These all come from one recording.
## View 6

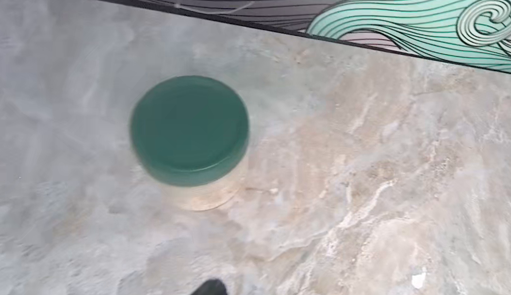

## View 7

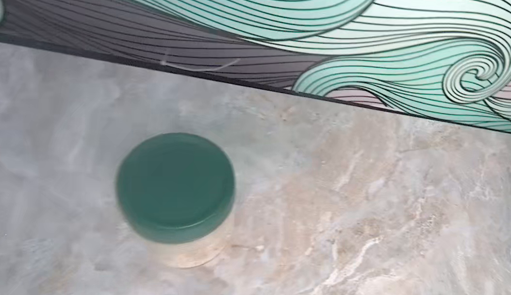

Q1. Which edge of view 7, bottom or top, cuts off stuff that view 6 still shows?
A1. bottom

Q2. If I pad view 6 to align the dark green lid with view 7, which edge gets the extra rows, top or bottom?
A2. top

